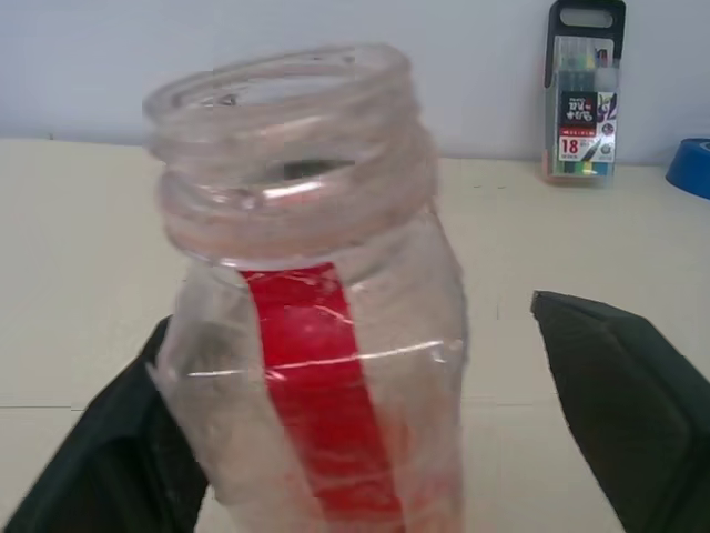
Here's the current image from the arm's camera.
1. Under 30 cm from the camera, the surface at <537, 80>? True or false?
false
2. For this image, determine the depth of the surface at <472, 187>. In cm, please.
around 45.8 cm
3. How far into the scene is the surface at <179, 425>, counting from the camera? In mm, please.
around 71 mm
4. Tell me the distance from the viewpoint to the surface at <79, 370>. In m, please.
around 0.217 m
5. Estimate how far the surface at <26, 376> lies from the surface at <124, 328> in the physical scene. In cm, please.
around 5.0 cm
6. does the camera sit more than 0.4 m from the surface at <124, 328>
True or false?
false
